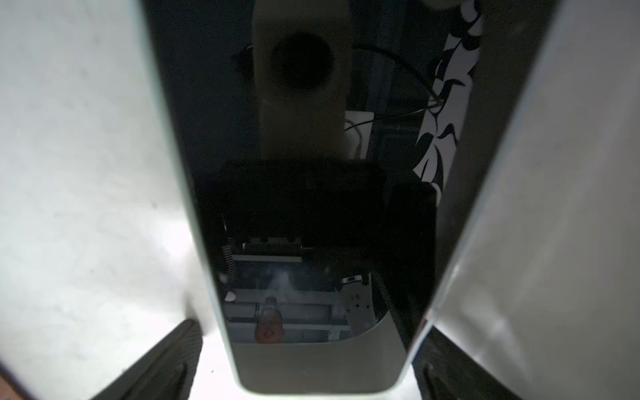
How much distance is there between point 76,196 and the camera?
0.063 m

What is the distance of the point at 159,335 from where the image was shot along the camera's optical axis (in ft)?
0.312

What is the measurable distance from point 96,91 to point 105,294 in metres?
0.071

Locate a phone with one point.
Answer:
(311,208)

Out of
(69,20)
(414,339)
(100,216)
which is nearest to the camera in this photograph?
(69,20)

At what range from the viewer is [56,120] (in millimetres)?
53

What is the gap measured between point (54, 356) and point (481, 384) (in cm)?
17.4

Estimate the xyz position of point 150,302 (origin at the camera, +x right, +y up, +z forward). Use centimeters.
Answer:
(-6.6, -3.7, 8.5)

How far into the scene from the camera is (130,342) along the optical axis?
97mm

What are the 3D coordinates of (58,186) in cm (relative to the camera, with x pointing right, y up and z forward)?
(-7.4, 0.4, 6.1)

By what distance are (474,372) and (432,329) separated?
0.019 meters

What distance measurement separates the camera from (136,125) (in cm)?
5.4

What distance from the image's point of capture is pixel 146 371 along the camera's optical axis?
6.5 cm

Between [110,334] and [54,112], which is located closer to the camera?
[54,112]

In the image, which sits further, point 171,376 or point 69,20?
point 171,376

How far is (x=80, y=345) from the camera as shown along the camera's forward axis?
3.84 inches

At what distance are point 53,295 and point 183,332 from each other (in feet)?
0.169

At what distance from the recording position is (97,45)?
1.83 inches
